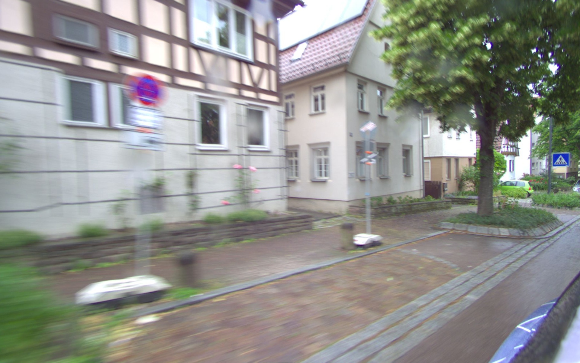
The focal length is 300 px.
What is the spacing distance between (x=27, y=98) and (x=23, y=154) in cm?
87

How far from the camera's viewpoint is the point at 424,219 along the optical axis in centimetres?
1034

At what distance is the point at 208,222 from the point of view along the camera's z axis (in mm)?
6496

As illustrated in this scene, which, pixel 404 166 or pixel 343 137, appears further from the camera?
pixel 404 166

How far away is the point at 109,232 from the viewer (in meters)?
5.29

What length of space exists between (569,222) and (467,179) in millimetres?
9830

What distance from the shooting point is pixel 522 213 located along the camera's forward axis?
9.37 meters

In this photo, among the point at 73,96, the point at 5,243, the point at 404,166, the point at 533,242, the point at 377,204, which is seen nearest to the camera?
the point at 5,243

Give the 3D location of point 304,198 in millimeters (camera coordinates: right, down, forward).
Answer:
(805, 825, 12802)

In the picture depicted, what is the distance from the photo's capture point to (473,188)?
20.0m

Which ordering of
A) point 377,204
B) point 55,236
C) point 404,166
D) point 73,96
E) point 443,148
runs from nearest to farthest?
point 55,236
point 73,96
point 377,204
point 404,166
point 443,148

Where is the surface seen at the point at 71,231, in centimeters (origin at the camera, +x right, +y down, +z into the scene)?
(-375, 90, 523)

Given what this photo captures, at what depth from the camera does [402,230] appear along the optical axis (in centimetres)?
834

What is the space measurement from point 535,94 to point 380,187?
6603 millimetres

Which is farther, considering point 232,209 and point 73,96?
point 232,209

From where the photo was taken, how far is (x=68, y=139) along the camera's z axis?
504 cm

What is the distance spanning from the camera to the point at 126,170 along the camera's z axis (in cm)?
563

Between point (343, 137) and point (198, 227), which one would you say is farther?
point (343, 137)

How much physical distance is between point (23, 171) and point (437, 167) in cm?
1932

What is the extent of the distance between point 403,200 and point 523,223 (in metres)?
4.95

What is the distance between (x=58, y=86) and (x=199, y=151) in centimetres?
280

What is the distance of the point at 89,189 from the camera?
5.43 meters

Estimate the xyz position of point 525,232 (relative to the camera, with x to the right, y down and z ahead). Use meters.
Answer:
(6.40, 1.40, 8.02)
